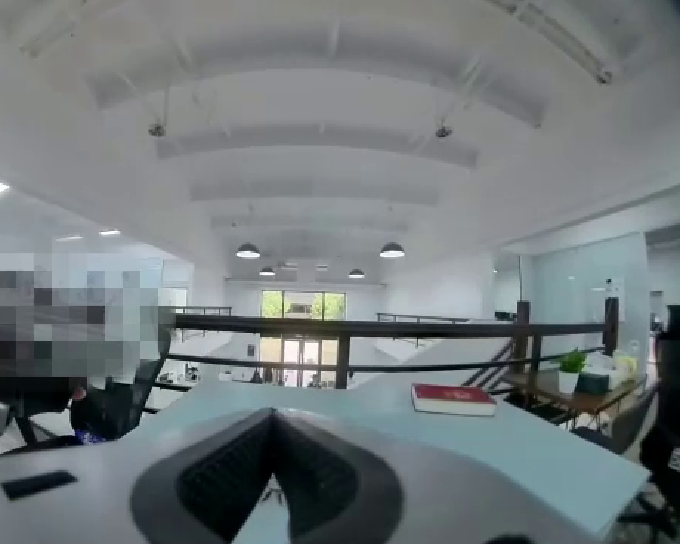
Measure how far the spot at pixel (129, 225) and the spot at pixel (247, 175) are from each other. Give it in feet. About 8.2 ft.
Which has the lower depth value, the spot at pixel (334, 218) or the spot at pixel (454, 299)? The spot at pixel (454, 299).
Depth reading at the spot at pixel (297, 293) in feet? About 21.8 ft.
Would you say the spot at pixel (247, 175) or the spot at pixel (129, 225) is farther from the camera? The spot at pixel (247, 175).
